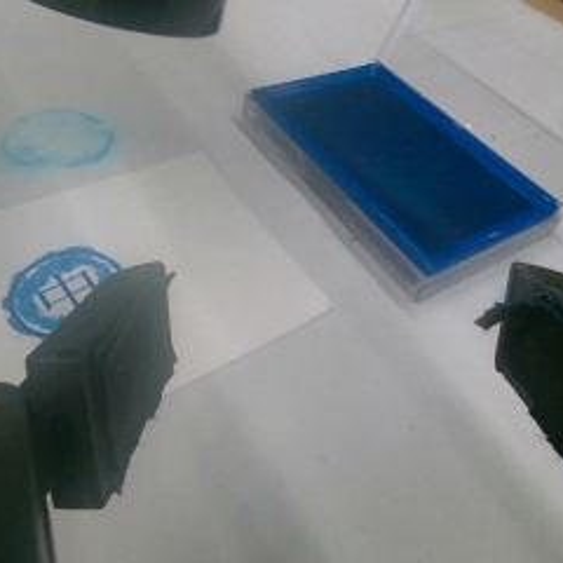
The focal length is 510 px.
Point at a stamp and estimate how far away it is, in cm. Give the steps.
Position in the image: (55, 282)
Opposite edges: (10, 324), (93, 248)
Span in pixels = √((93 − 10)² + (324 − 248)²) = 113 px
True span ≈ 4.0 cm
Depth = focal length × true span ÷ span in pixels = 510 × 4.0 ÷ 113 = 18.1 cm
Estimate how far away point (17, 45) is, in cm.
27.9
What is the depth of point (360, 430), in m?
0.162
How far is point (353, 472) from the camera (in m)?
0.153
